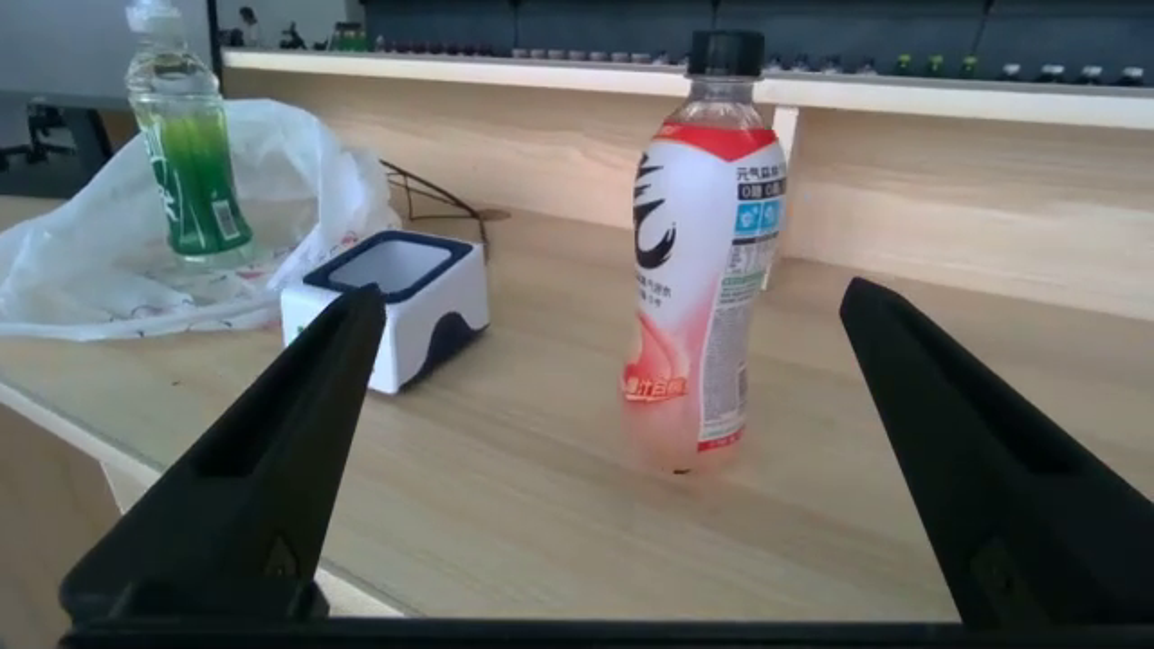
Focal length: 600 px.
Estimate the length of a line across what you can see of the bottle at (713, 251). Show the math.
True span: about 5.9 cm
Edge pixels: (636, 242), (770, 259)
Apparent span = sqrt((770 - 636)^2 + (259 - 242)^2) = 135 px
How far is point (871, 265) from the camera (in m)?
0.581
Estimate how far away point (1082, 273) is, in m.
0.497
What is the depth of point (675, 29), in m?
1.844
